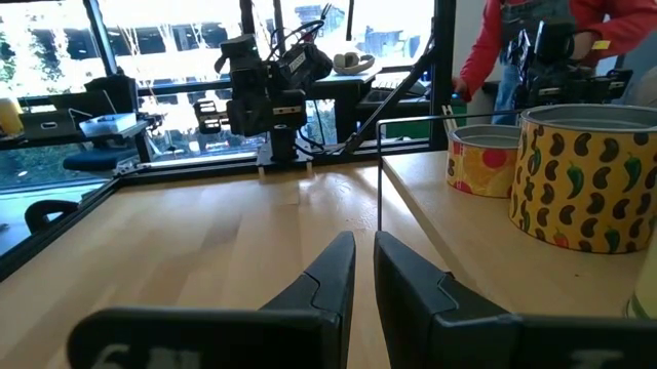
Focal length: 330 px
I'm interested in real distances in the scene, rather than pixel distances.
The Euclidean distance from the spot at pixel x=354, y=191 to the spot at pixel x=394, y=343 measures 53.0 centimetres.
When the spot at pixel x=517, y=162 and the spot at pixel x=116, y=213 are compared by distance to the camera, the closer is the spot at pixel x=517, y=162.
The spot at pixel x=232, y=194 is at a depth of 63.7 centimetres.
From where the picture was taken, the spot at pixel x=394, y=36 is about 326.8 centimetres away.
